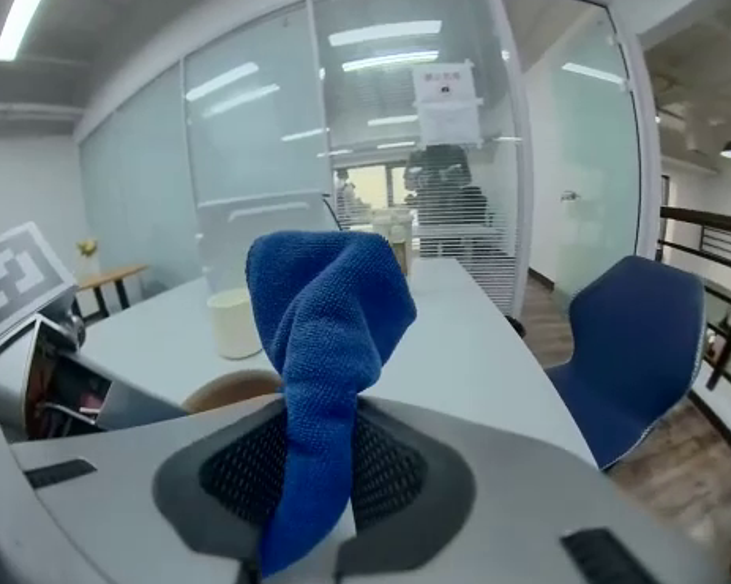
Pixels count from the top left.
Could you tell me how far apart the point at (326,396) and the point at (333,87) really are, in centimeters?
Best guess: 154.7 centimeters.

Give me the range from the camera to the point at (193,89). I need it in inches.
43.8 inches, roughly.

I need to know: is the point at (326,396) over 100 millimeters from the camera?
nope

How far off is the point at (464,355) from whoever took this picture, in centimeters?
Approximately 32.1 centimeters.

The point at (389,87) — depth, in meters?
The point at (389,87) sits about 1.044 meters away.

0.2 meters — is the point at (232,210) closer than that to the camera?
nope

